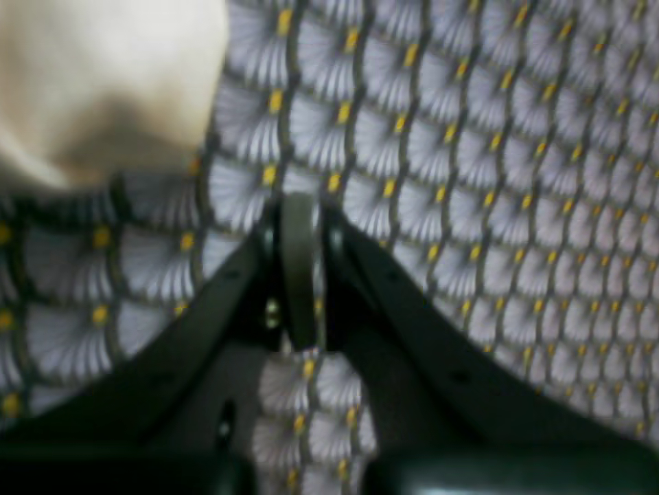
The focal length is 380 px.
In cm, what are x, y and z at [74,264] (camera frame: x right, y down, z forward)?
(-8.8, 0.6, 12.6)

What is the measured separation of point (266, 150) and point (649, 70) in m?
0.23

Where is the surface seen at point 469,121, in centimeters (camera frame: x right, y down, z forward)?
(6.6, -5.9, 18.0)

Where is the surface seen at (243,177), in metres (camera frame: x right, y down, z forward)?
(-0.033, -0.027, 0.144)

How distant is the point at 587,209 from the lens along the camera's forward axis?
22.3 centimetres

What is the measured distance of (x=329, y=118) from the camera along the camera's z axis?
15.3 cm

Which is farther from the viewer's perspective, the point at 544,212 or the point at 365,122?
the point at 544,212

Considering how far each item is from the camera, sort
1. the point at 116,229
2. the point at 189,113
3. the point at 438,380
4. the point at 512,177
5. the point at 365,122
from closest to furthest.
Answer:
the point at 438,380, the point at 189,113, the point at 116,229, the point at 365,122, the point at 512,177

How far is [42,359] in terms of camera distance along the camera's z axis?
127 mm

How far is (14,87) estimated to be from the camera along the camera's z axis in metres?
0.09

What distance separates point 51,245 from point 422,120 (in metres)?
0.15

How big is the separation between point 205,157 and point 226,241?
3.2cm

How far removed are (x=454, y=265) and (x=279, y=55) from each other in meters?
0.13

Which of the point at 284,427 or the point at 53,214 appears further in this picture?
the point at 284,427

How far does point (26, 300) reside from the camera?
4.80 inches

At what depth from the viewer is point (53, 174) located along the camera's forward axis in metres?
0.10

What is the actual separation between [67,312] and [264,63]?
4.49 inches

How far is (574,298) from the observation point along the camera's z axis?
9.15 inches

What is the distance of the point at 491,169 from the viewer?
0.624ft

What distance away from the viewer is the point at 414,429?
0.216 feet

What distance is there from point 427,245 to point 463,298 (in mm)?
38

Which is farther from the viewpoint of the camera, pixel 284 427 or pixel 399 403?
pixel 284 427

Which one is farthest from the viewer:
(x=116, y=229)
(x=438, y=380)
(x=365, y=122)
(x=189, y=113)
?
(x=365, y=122)
